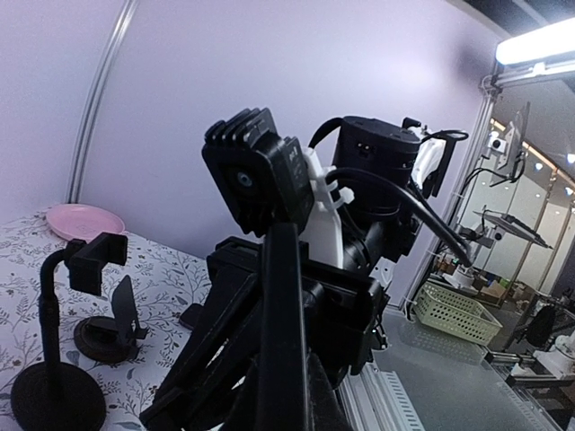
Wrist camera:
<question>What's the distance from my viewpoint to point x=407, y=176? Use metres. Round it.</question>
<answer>Approx. 0.19 m</answer>
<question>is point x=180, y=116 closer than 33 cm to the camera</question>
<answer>No</answer>
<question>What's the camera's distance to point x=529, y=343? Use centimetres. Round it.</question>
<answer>Approx. 224 cm</answer>
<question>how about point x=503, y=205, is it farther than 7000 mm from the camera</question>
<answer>No</answer>
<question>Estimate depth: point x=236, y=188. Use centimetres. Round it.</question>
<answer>Approx. 12 cm</answer>
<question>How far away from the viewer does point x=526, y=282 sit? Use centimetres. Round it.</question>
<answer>Approx. 371 cm</answer>
